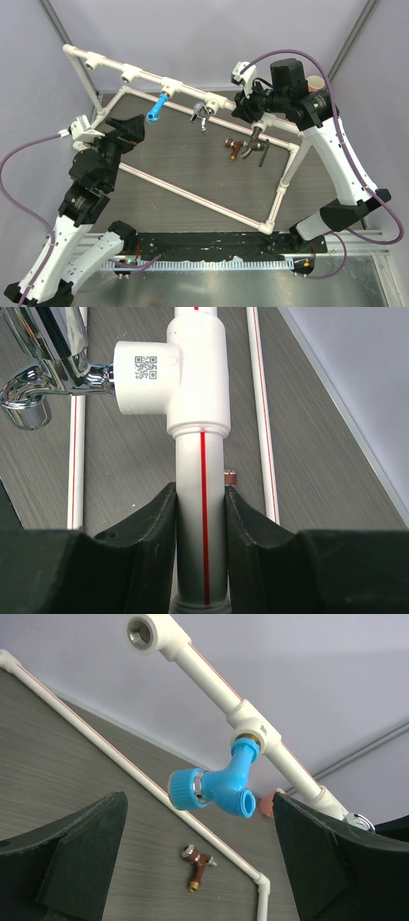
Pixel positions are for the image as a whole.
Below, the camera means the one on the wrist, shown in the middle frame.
**Quick check: how far is pixel (x=238, y=499) from the white pipe at (x=201, y=518)?
[1] 31 mm [2] 19 mm**
2

**How far away does the white pipe at (x=201, y=518) sit from the point where this was shot?
[1] 65 mm [2] 117 mm**
2

**is pixel (x=18, y=382) behind pixel (x=364, y=467) depth-wise
[1] Yes [2] No**
2

**Where along the depth axis is pixel (x=202, y=377), counting from the camera?
[1] 331 mm [2] 76 mm [3] 124 mm [4] 203 mm**
3

**Which is at less depth: pixel (x=98, y=450) or pixel (x=155, y=598)?
[1] pixel (x=155, y=598) [2] pixel (x=98, y=450)**
1

